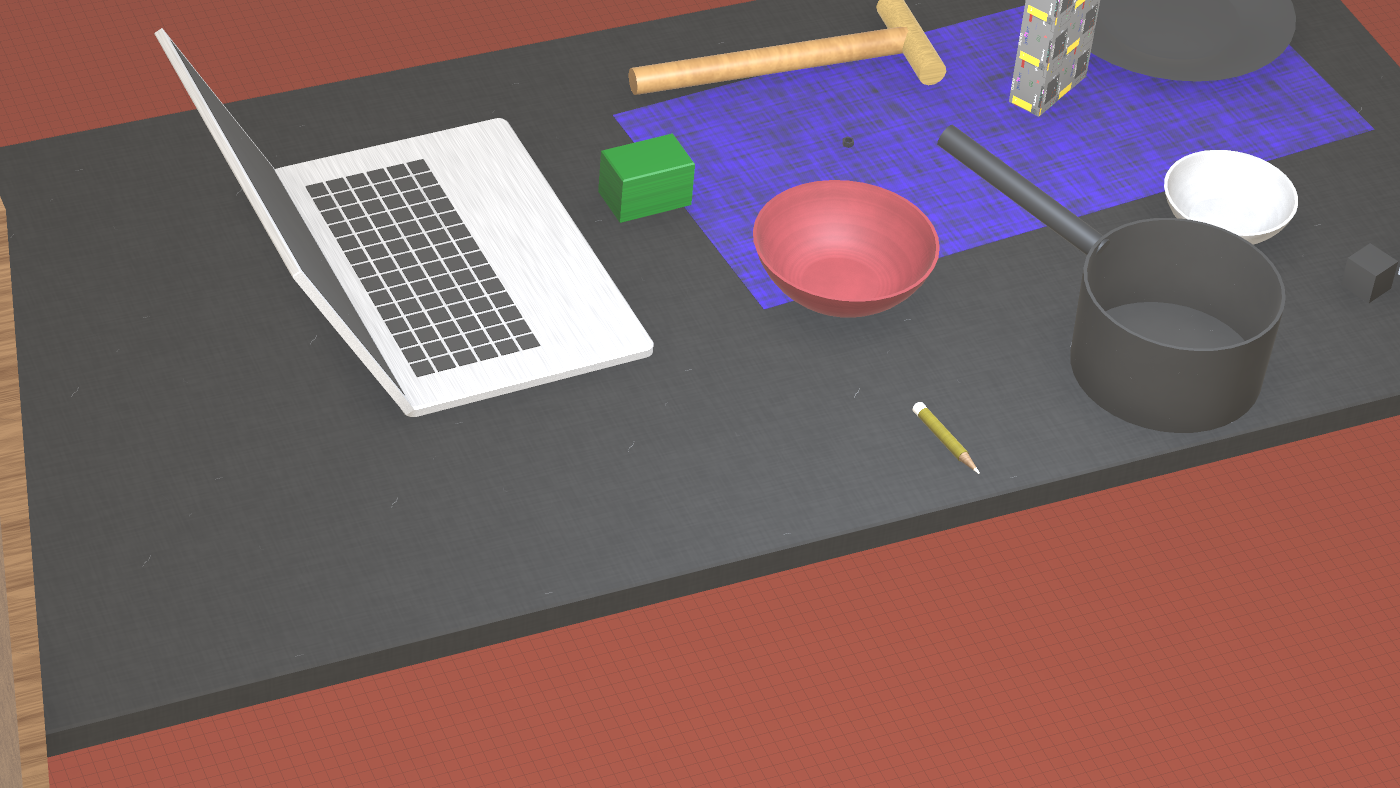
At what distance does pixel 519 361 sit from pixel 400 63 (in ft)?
4.628

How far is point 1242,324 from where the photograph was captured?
10.071 feet

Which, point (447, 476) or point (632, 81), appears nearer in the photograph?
point (447, 476)

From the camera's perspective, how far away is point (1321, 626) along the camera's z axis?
3.729 m

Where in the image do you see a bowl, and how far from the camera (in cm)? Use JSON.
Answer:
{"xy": [1231, 193], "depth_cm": 321.5}

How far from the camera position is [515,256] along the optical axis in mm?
3072

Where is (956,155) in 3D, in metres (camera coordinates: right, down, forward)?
(0.220, -0.205, 3.062)

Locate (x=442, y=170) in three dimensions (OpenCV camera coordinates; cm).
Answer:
(-22.8, -19.8, 315.0)

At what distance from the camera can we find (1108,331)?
2.950m

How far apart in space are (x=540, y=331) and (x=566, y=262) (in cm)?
9.3

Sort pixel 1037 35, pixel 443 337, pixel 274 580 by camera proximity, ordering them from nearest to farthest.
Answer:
pixel 274 580
pixel 443 337
pixel 1037 35

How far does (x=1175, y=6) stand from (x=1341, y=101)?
7.64 inches

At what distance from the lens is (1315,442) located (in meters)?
3.938

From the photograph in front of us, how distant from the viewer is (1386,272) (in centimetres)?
311.8

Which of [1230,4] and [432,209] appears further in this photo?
[1230,4]

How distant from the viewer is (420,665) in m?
3.594

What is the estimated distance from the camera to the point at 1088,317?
297.3 centimetres

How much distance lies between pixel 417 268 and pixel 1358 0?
190.1 centimetres

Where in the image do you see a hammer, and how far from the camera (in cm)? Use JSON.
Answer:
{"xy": [802, 56], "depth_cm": 329.6}
